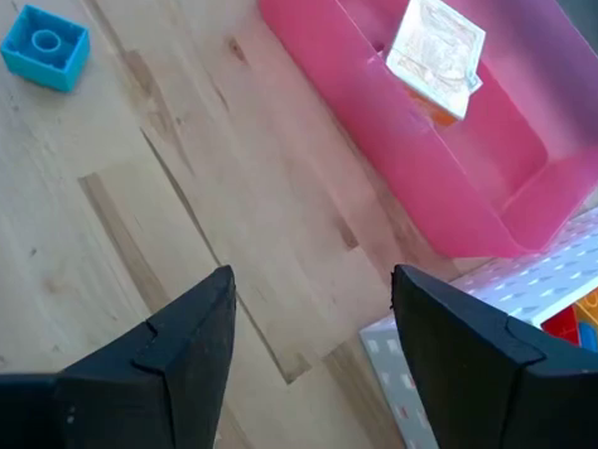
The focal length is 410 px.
Which is it in the photo: is the small blue brick at column 47, row 43 to the left or to the right of the pink tray at column 492, row 177?
[1] right
[2] left
-> 2
vertically in the picture, does the small blue brick at column 47, row 43 go down or up to reach the pink tray at column 492, row 177?
[1] down
[2] up
-> 1
Does moving the pink tray at column 492, row 177 to where the small blue brick at column 47, row 43 is mean moving it farther from the camera or closer to the camera?
[1] closer
[2] farther
-> 1
